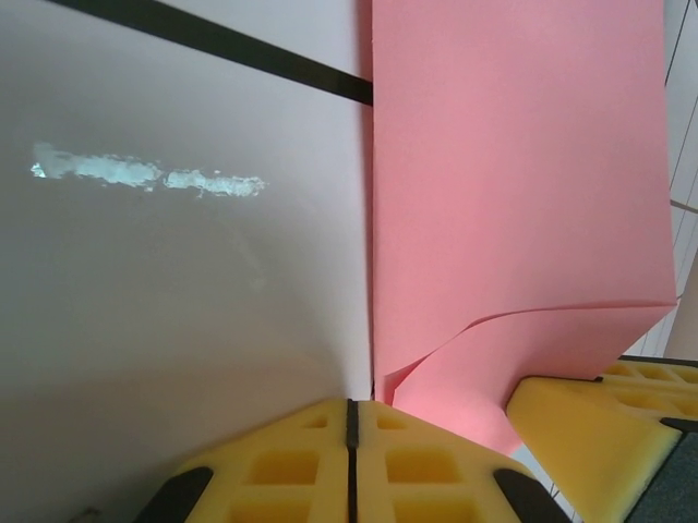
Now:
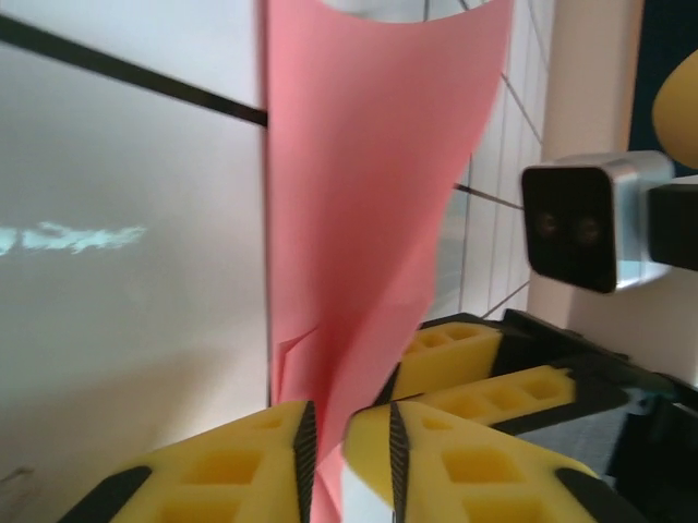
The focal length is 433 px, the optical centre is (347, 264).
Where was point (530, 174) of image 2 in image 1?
out of view
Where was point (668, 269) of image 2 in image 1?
out of view
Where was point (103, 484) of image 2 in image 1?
on the gripper
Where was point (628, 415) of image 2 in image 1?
out of view
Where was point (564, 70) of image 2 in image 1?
out of view
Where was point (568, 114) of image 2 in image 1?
out of view
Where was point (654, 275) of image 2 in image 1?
out of view
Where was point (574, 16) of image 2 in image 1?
out of view
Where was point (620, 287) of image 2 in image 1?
out of view
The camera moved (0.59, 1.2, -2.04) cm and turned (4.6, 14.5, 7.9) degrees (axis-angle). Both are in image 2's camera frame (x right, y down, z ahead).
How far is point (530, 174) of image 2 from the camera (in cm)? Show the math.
Match in image 1: out of view, so can't triangulate
Depth ≈ 15.3 cm
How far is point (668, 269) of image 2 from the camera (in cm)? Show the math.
Match in image 1: out of view, so can't triangulate
Depth ≈ 13.0 cm
